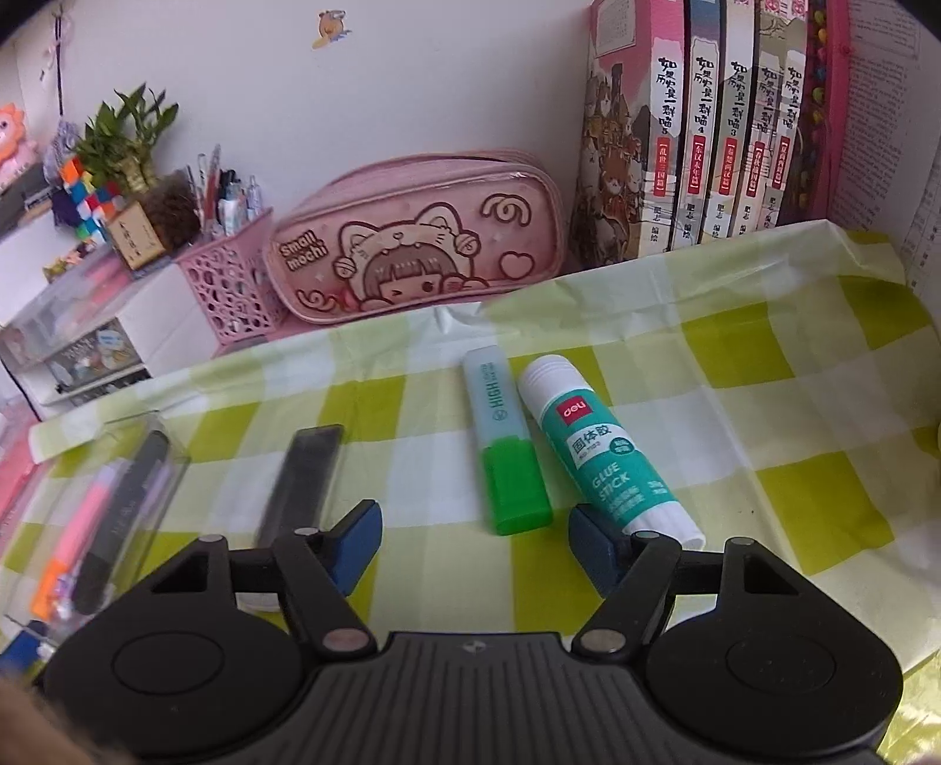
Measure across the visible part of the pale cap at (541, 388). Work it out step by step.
True size ≈ 2.9 cm
Edges: (523, 401), (575, 367)
Size in pixels = √((575 - 523)² + (401 - 367)²) = 62 px
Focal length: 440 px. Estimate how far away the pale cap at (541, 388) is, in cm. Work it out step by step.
Distance from the camera = focal length × true size / size in pixels = 440 × 2.9 / 62 = 20.6 cm
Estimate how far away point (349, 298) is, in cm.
31.7
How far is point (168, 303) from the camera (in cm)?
30.3
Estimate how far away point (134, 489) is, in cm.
20.3
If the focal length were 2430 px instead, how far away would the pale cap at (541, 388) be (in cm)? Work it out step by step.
Distance from the camera = focal length × true size / size in pixels = 2430 × 2.9 / 62 = 113.7 cm
